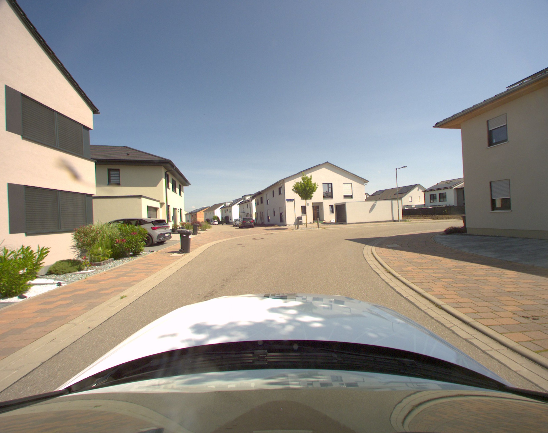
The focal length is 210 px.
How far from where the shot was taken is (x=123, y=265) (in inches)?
261

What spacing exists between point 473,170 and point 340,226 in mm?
11959

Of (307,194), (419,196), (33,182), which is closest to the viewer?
(33,182)

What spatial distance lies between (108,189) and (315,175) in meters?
22.5

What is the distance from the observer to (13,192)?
20.1 feet

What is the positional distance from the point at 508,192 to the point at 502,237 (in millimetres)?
1936

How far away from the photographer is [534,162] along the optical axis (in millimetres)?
7786

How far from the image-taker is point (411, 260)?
6.16 m

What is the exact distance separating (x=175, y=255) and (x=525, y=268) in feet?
34.3

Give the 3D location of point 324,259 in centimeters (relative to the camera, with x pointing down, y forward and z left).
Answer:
(147, 696, -157)

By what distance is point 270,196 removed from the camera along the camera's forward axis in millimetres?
33959

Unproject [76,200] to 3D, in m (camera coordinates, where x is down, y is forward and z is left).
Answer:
(-0.57, 8.24, 8.10)

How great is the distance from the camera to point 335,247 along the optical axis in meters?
9.51

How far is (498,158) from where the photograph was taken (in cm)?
888

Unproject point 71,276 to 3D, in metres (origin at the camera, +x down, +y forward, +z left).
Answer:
(1.63, 5.57, 5.61)

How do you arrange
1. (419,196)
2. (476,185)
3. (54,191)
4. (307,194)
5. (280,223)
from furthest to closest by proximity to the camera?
(419,196) > (280,223) > (307,194) > (476,185) > (54,191)

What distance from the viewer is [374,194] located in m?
70.7

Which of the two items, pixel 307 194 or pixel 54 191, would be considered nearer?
pixel 54 191

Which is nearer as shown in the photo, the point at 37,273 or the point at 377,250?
the point at 37,273

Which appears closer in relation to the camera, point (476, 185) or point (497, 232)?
point (497, 232)

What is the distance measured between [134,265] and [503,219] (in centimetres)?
1448

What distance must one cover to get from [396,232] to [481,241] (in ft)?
20.8

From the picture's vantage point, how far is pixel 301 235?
48.6 feet
